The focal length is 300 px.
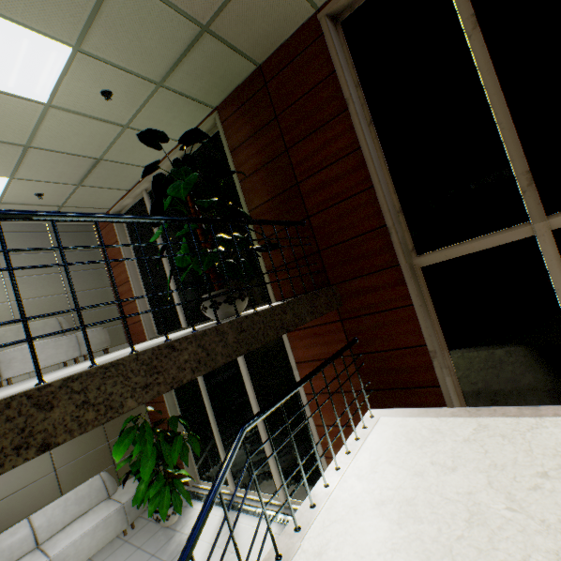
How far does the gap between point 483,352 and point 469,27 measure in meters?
3.37

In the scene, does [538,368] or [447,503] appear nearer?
[447,503]

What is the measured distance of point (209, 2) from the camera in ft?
10.6

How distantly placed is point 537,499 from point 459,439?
0.86 m

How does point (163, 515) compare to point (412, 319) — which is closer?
point (412, 319)

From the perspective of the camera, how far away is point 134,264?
729 cm

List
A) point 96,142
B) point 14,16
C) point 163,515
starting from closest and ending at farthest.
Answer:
point 14,16 < point 96,142 < point 163,515

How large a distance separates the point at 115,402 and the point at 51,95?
4138mm

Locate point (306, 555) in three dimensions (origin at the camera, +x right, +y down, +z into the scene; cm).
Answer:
(19, 196, 213)

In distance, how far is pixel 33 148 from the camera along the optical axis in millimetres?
4584

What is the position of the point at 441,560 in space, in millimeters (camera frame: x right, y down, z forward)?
(979, 1699, 1794)

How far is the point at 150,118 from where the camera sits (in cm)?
469

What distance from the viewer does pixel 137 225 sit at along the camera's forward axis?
7.05 metres

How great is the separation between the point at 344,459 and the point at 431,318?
73.9 inches

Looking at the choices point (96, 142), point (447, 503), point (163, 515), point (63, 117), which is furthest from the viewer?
point (163, 515)

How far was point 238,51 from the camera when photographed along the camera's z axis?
3.97m

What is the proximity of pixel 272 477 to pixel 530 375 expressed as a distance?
4.60 m

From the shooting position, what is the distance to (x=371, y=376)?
3.97 m

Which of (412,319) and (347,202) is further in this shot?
(347,202)

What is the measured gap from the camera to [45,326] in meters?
6.37

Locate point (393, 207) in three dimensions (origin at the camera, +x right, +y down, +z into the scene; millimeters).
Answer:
(1379, -884, 3631)

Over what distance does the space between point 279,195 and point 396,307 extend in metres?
2.27

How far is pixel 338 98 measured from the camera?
372 centimetres
